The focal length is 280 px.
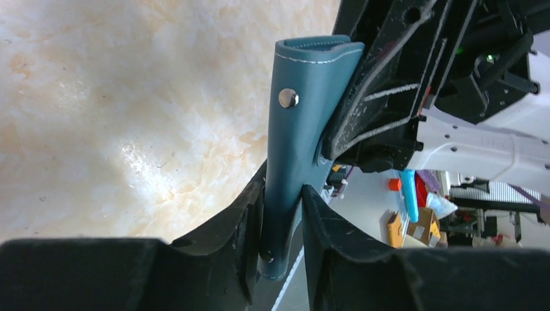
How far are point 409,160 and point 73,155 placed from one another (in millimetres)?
369

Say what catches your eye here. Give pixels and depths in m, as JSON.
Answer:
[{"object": "small light stud", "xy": [288, 98], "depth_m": 0.092}]

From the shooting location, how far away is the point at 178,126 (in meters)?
0.273

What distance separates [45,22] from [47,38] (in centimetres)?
1.1

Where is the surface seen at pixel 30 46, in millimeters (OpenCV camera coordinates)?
(-167, -73, 185)

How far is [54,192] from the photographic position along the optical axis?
19.6 cm

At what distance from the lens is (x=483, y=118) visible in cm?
27.1

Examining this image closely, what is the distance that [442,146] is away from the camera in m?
0.360

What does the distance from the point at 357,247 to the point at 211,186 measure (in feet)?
0.830

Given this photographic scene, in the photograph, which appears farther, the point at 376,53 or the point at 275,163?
the point at 376,53

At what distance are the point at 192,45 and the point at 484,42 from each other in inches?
10.31

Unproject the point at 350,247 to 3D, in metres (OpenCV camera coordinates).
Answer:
(0.018, 0.023, 0.069)

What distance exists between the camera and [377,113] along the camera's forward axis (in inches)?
6.90

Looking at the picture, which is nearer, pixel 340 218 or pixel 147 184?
pixel 340 218

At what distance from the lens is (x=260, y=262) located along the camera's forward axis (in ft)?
0.431

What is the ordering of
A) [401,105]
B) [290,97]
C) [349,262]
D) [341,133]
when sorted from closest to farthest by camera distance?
[349,262]
[290,97]
[341,133]
[401,105]

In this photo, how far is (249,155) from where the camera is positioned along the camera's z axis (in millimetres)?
351

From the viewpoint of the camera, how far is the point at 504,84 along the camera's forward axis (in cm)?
23.5
